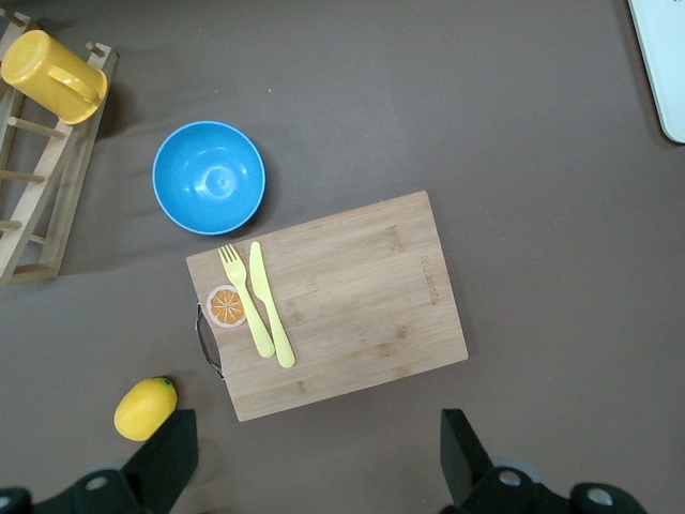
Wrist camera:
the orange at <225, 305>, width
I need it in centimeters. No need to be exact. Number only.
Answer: 5
